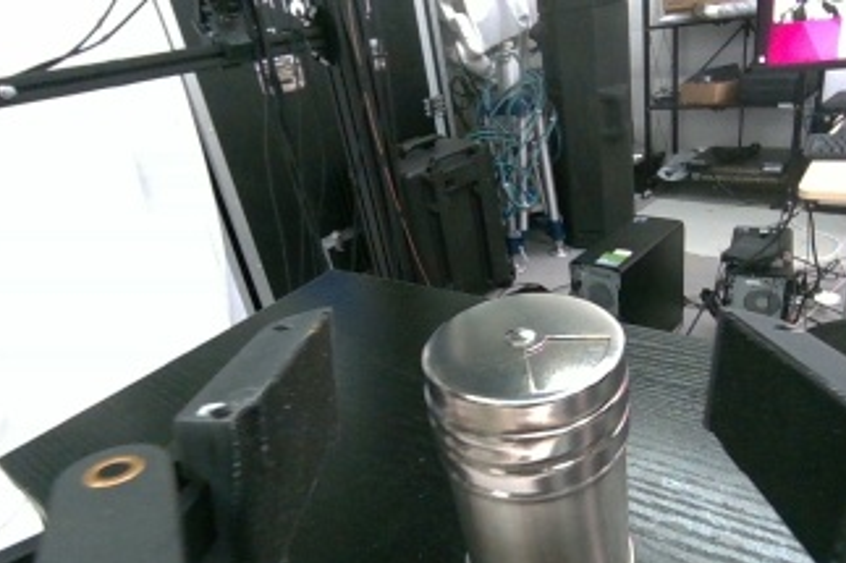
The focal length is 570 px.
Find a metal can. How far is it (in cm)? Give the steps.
Position in the image: (522, 360)
Edge pixels: (446, 463), (624, 458)
Span in the image = sqrt((624 - 446)^2 + (463 - 458)^2) = 178 px
Real span ≈ 3.6 cm
Depth = focal length * real span / span in the image = 570 * 3.6 / 178 = 11.5 cm
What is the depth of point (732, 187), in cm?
266.2
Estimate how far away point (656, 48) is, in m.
2.905
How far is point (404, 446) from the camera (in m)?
0.215
